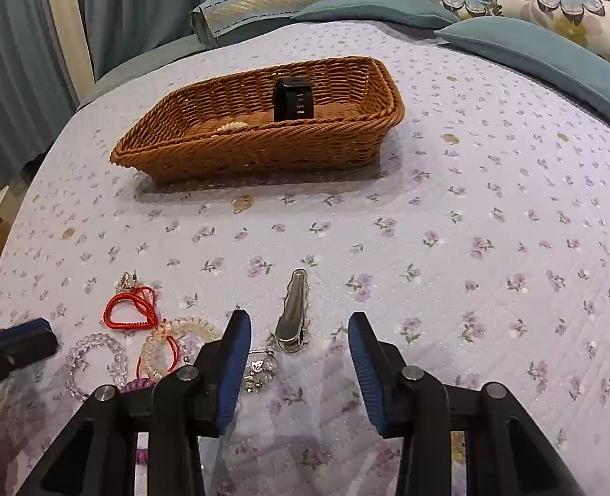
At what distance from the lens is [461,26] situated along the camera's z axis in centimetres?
46.0

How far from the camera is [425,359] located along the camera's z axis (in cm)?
13.4

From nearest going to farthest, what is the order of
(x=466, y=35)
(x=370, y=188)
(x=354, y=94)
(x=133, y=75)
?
(x=370, y=188)
(x=354, y=94)
(x=466, y=35)
(x=133, y=75)

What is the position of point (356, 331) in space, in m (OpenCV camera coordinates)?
(0.020, 0.033, 0.109)

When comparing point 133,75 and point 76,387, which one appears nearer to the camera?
point 76,387

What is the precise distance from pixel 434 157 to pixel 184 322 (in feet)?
0.83

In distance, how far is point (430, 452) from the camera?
4.8cm

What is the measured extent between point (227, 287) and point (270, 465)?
0.12 metres

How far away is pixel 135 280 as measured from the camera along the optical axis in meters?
0.20

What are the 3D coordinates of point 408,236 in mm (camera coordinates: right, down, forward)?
(72, -8, 191)

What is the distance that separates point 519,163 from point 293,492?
13.16 inches

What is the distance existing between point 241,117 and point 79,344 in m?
0.32

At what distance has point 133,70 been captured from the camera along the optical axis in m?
1.06

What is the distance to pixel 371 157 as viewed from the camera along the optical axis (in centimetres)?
24.7

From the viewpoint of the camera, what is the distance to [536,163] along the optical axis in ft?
0.76

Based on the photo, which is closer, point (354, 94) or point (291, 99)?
point (291, 99)

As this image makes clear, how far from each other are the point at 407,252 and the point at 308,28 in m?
0.88

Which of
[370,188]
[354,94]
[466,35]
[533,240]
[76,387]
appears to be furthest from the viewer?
[466,35]

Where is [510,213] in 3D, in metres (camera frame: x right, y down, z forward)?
(0.167, -0.028, 0.190)

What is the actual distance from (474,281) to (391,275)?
0.180 feet

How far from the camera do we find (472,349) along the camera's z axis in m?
0.13

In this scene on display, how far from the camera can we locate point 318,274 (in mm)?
183

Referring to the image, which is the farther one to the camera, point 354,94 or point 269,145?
point 354,94
